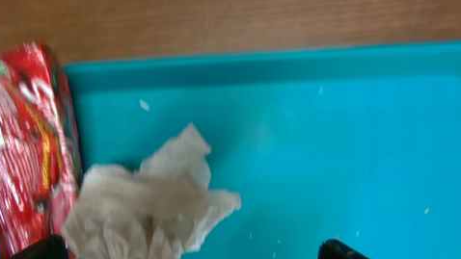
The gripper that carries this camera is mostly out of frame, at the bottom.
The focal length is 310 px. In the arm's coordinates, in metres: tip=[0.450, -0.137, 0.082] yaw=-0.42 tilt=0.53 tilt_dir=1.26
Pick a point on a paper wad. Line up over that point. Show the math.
Paper wad: at (149, 212)
Spot straight below the gripper: (197, 224)
Gap right in the picture ≈ -0.020 m
Gap up in the picture ≈ 0.006 m
Picture right, in the arm's axes = (cos(yaw), sin(yaw)) = (cos(-0.42), sin(-0.42)) = (0.913, -0.408)
Picture up, in the arm's axes = (-sin(yaw), cos(yaw)) = (0.408, 0.913)
Move = gap right · picture right + gap up · picture up = -0.020 · (0.913, -0.408) + 0.006 · (0.408, 0.913) = (-0.016, 0.014) m
Target = tip + move = (0.450, -0.137) + (-0.016, 0.014) = (0.434, -0.123) m
Distance to move = √((-0.016)² + 0.014²) = 0.021 m
Lined up before the move (within 0.02 m)? 0.021 ≥ 0.02, so no
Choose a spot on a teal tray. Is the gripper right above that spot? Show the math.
Teal tray: at (347, 141)
Spot straight below the gripper: (197, 224)
Gap right in the picture ≈ 0.083 m
Gap up in the picture ≈ 0.040 m
Picture right, in the arm's axes = (cos(yaw), sin(yaw)) = (cos(-0.42), sin(-0.42)) = (0.913, -0.408)
Picture up, in the arm's axes = (-sin(yaw), cos(yaw)) = (0.408, 0.913)
Move = gap right · picture right + gap up · picture up = 0.083 · (0.913, -0.408) + 0.040 · (0.408, 0.913) = (0.092, 0.003) m
Target = tip + move = (0.450, -0.137) + (0.092, 0.003) = (0.542, -0.134) m
Distance to move = √(0.092² + 0.003²) = 0.092 m
Lined up (within 0.02 m)? 0.092 ≥ 0.02, so no
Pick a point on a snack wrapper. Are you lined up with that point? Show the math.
Snack wrapper: at (19, 150)
Spot straight below the gripper: (197, 224)
Gap right in the picture ≈ -0.093 m
Gap up in the picture ≈ 0.033 m
Picture right, in the arm's axes = (cos(yaw), sin(yaw)) = (cos(-0.42), sin(-0.42)) = (0.913, -0.408)
Picture up, in the arm's axes = (-sin(yaw), cos(yaw)) = (0.408, 0.913)
Move = gap right · picture right + gap up · picture up = -0.093 · (0.913, -0.408) + 0.033 · (0.408, 0.913) = (-0.071, 0.068) m
Target = tip + move = (0.450, -0.137) + (-0.071, 0.068) = (0.379, -0.069) m
Distance to move = √((-0.071)² + 0.068²) = 0.098 m
Lined up (within 0.02 m)? 0.098 ≥ 0.02, so no
